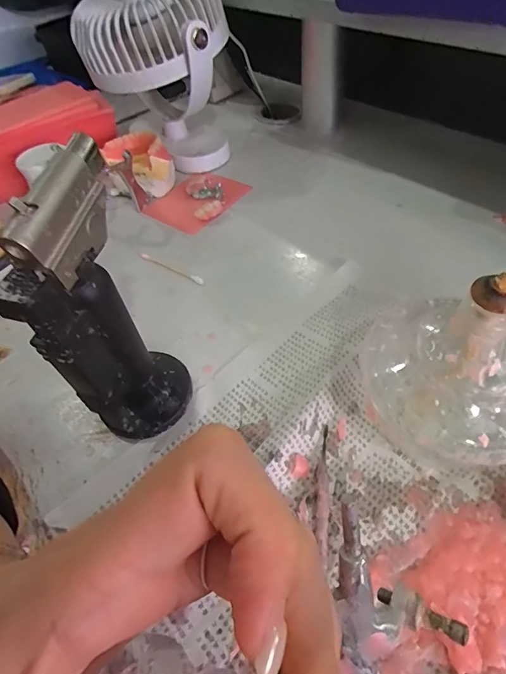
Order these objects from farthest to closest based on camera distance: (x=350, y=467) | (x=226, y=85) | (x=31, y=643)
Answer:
(x=226, y=85)
(x=350, y=467)
(x=31, y=643)

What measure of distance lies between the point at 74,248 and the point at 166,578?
0.406ft

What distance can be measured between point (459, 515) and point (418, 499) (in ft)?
0.064

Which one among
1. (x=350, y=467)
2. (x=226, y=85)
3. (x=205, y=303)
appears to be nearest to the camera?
(x=350, y=467)

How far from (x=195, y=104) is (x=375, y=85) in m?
0.232

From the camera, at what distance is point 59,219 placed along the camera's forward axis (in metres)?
0.151

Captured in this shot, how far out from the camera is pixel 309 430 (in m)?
0.231

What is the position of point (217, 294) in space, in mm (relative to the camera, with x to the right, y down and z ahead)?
(-28, -34, 319)

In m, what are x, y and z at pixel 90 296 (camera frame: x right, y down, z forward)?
(-0.071, -0.018, 0.173)

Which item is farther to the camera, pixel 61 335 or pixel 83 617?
pixel 61 335

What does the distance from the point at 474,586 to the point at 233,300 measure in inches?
8.95

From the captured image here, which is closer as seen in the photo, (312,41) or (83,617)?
(83,617)

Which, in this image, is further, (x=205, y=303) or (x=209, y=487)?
(x=205, y=303)

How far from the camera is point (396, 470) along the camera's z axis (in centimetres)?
21.8

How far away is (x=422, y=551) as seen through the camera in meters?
0.190

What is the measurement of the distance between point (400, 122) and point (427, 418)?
444 millimetres

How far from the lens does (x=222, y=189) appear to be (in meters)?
0.402

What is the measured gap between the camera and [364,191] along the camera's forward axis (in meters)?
0.388

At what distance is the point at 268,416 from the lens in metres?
0.245

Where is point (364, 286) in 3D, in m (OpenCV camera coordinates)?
(0.089, -0.040, 0.314)

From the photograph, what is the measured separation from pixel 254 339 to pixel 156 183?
233 millimetres

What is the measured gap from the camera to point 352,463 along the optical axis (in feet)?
0.725

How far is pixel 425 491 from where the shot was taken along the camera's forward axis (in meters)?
0.208
